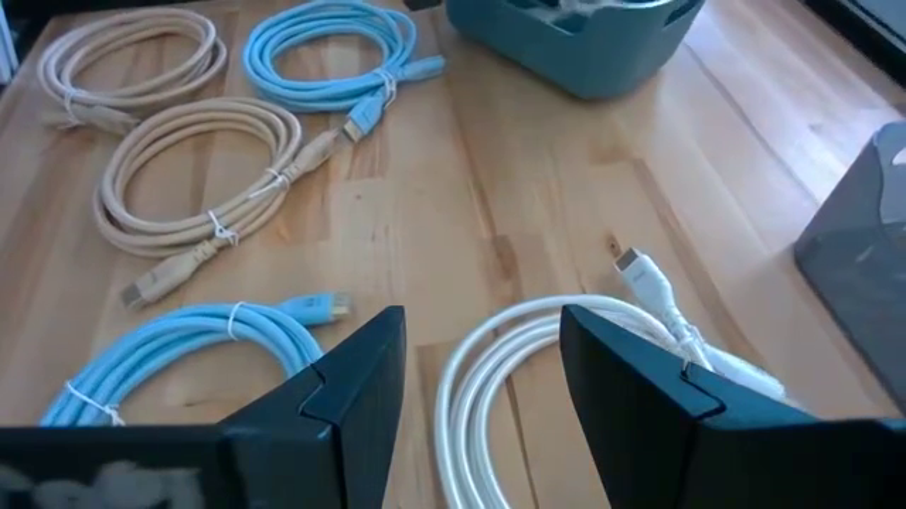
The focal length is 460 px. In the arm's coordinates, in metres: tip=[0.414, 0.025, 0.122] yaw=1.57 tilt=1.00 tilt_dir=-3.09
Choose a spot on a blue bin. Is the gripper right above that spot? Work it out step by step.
Blue bin: at (599, 51)
Where the gripper would land: (495, 459)
Gap right in the picture ≈ 0.082 m
Gap up in the picture ≈ 0.246 m
Picture right, in the arm's axes = (cos(yaw), sin(yaw)) = (cos(1.57), sin(1.57)) = (0.001, 1.000)
Picture up, in the arm's axes = (-sin(yaw), cos(yaw)) = (-1.000, 0.001)
Move = gap right × picture right + gap up × picture up = 0.082 × (0.001, 1.000) + 0.246 × (-1.000, 0.001) = (-0.246, 0.082) m
New position = tip + move = (0.414, 0.025) + (-0.246, 0.082) = (0.168, 0.107) m
Length of the move = √((-0.246)² + 0.082²) = 0.259 m
Lined up (within 0.02 m)? 0.259 ≥ 0.02, so no
